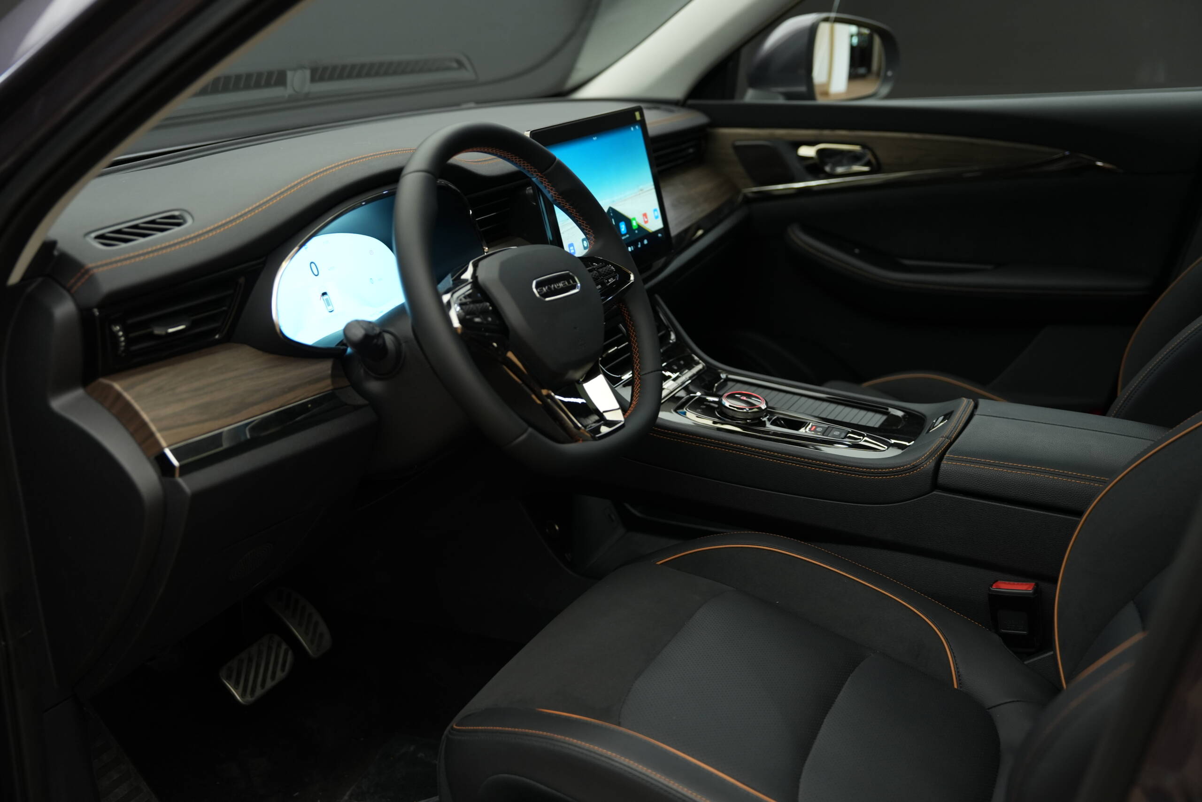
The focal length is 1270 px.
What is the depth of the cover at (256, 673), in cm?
157.3
